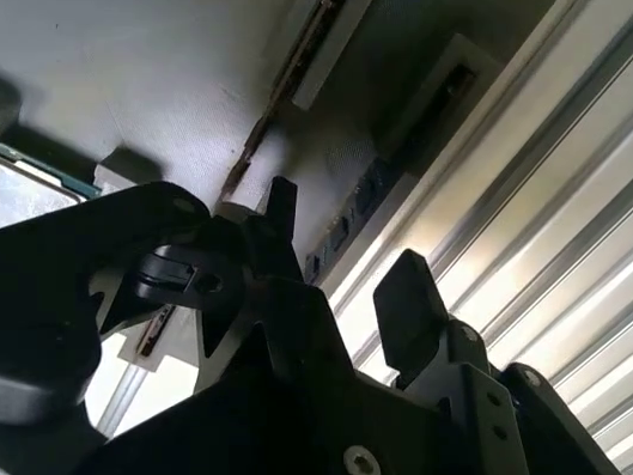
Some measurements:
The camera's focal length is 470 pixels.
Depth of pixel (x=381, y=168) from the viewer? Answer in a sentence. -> Pixel (x=381, y=168) sits 141 millimeters from the camera.
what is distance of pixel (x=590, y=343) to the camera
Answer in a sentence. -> Relative to the camera, pixel (x=590, y=343) sits at a depth of 193 millimeters.
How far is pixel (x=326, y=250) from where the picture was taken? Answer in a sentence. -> Pixel (x=326, y=250) appears at a camera distance of 158 millimeters.
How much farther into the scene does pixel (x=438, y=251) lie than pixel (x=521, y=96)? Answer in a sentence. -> Taking pixel (x=521, y=96) as the reference, pixel (x=438, y=251) is farther away by 28 millimeters.
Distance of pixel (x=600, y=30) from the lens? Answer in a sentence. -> Measured from the camera, pixel (x=600, y=30) is 137 millimeters away.
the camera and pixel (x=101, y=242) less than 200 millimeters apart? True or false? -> True.
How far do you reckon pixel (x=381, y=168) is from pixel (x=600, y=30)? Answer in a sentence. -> The actual distance between pixel (x=381, y=168) and pixel (x=600, y=30) is close to 75 millimeters.
